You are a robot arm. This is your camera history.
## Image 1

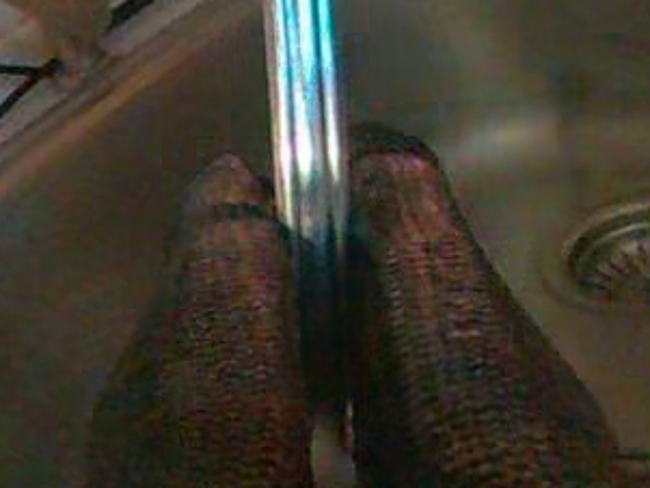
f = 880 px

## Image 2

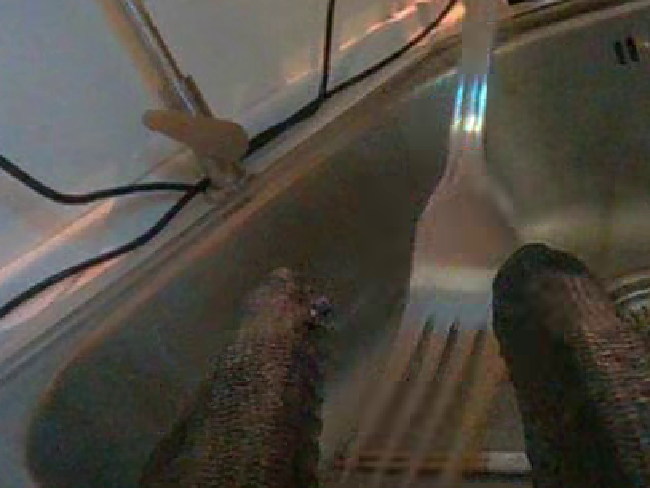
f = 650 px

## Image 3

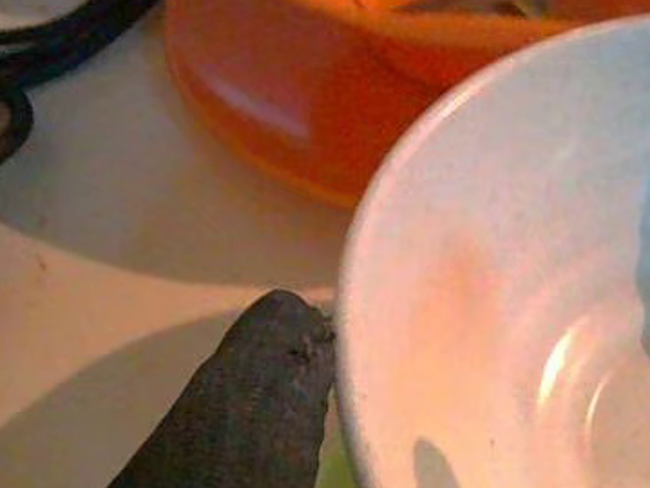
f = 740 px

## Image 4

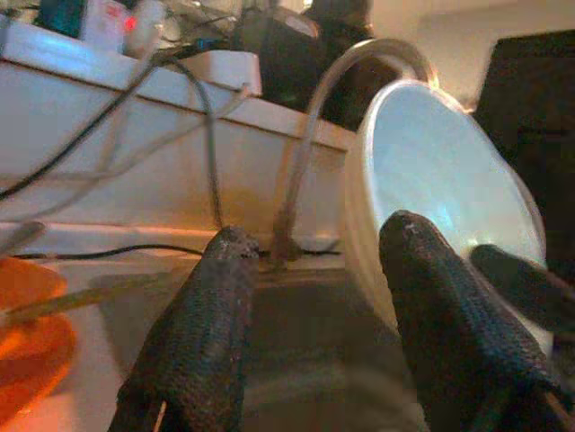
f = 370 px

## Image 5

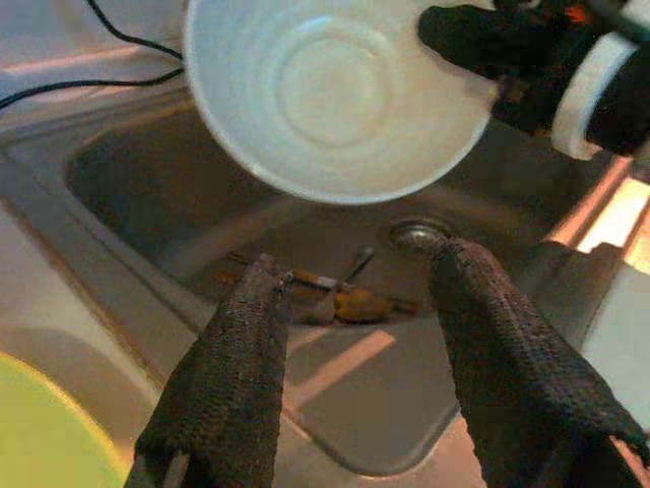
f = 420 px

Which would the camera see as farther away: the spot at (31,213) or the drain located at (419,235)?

the drain located at (419,235)

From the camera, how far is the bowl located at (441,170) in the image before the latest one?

24.8 cm

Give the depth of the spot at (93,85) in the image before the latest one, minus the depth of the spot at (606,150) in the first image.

-17.6 cm

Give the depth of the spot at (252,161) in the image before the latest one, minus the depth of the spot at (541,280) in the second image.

45.5 cm

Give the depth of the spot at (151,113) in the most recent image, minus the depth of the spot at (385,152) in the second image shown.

-13.5 cm

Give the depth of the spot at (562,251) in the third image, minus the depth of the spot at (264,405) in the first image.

9.4 cm

